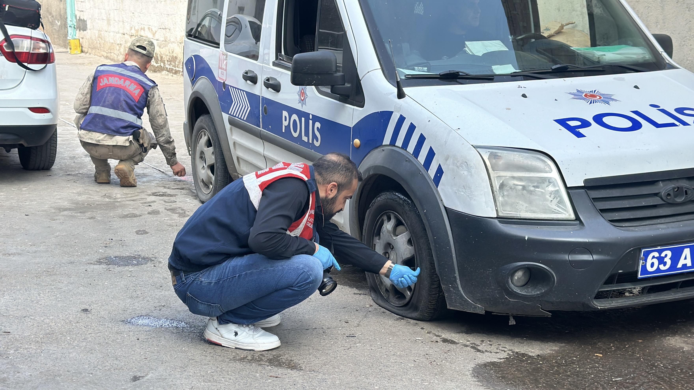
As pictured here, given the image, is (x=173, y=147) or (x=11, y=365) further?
(x=173, y=147)

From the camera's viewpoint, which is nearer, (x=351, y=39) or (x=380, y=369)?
(x=380, y=369)

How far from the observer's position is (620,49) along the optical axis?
4.23 metres

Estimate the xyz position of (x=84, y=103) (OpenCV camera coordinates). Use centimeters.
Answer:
(-222, -77, 646)

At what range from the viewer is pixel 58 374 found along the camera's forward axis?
3051 mm

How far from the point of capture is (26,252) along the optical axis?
473 centimetres

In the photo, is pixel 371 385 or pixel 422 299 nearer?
pixel 371 385

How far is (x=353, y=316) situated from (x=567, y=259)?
3.86ft

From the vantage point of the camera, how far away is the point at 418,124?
3.47 m

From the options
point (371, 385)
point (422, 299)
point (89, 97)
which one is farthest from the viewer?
point (89, 97)

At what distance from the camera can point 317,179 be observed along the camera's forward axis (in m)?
3.25

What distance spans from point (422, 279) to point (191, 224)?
107 cm

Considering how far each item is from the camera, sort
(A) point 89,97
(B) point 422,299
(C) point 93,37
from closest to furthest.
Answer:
1. (B) point 422,299
2. (A) point 89,97
3. (C) point 93,37

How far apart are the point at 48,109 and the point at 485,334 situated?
434 cm

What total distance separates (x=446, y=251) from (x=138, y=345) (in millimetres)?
1427

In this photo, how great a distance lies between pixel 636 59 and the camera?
13.6ft

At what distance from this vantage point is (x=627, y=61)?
4.13 meters

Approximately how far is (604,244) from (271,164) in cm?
247

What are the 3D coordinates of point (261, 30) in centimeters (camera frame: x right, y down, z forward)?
(-56, -107, 498)

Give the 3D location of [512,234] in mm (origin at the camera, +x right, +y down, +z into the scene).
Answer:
(674, 162, 3115)

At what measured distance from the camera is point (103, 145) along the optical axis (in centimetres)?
647

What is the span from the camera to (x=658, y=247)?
123 inches

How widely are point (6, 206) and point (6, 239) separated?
3.10ft
